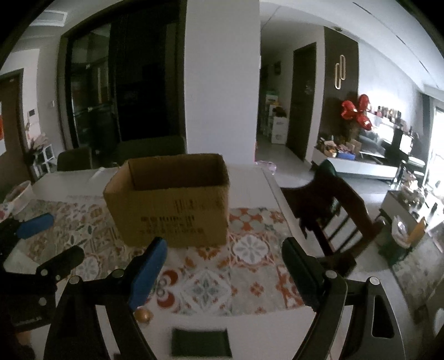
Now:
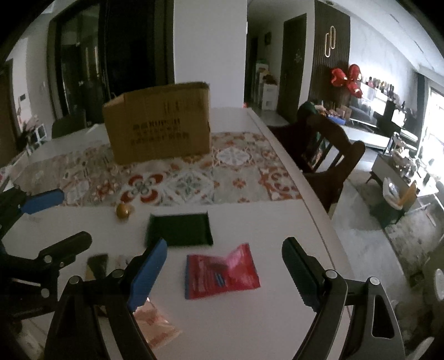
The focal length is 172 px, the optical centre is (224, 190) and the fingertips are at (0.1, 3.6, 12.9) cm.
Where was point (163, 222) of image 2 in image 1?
[184, 338]
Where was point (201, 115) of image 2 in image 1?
[219, 213]
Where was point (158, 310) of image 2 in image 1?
out of view
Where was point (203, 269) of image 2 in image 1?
out of view
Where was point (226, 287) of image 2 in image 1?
out of view
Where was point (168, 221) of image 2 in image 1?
[190, 337]
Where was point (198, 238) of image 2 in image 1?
[219, 353]
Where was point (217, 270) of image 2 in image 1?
out of view
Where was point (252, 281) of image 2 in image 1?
out of view
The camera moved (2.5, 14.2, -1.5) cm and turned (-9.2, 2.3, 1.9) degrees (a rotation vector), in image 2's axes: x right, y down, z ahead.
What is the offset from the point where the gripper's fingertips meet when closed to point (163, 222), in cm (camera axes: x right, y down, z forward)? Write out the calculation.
Same point in image 1: (184, 338)
Lens distortion: too large to triangulate
Depth ≈ 22.1 cm
Right of the camera ≈ -8.4 cm
Down from the camera ≈ 4.3 cm
Offset = (right, down, depth) − fingertips = (-8.4, 4.3, 22.1) − (0.1, 3.6, 12.9) = (-8.5, 0.7, 9.2) cm
Between the fingers? no
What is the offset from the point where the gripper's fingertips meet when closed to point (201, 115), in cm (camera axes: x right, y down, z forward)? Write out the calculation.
Same point in image 1: (219, 213)
Lens distortion: too large to triangulate
Depth ≈ 31.3 cm
Right of the camera ≈ -4.5 cm
Down from the camera ≈ -14.9 cm
Offset = (right, down, depth) − fingertips = (-4.5, -14.9, 31.3) − (0.1, 3.6, 12.9) = (-4.6, -18.5, 18.4) cm
Between the fingers? no
